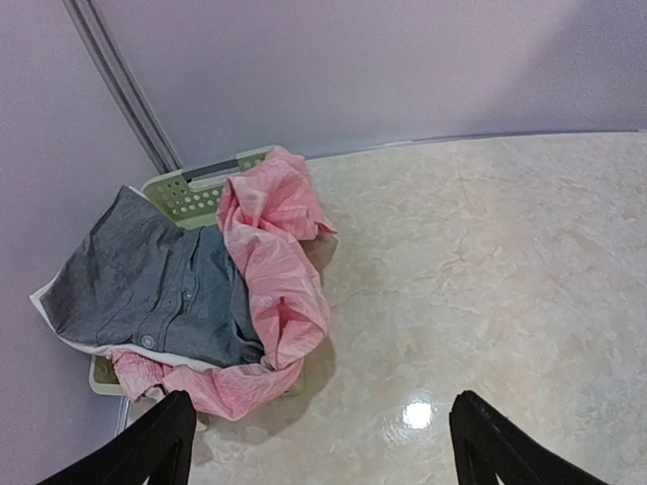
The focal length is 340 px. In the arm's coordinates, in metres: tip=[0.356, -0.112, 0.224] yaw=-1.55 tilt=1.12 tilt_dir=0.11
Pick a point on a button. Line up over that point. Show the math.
Button: at (147, 341)
Where the gripper would land: (365, 451)
Gap right in the picture ≈ -0.169 m
Gap up in the picture ≈ 0.075 m
Picture right, in the arm's axes = (cos(yaw), sin(yaw)) = (cos(-1.55), sin(-1.55)) = (0.021, -1.000)
Picture up, in the arm's axes = (-sin(yaw), cos(yaw)) = (1.000, 0.021)
Move = gap right × picture right + gap up × picture up = -0.169 × (0.021, -1.000) + 0.075 × (1.000, 0.021) = (0.071, 0.171) m
New position = tip + move = (0.356, -0.112) + (0.071, 0.171) = (0.427, 0.059) m
Length of the move = √(0.071² + 0.171²) = 0.185 m
Lined up already (within 0.02 m)? 0.185 ≥ 0.02, so no
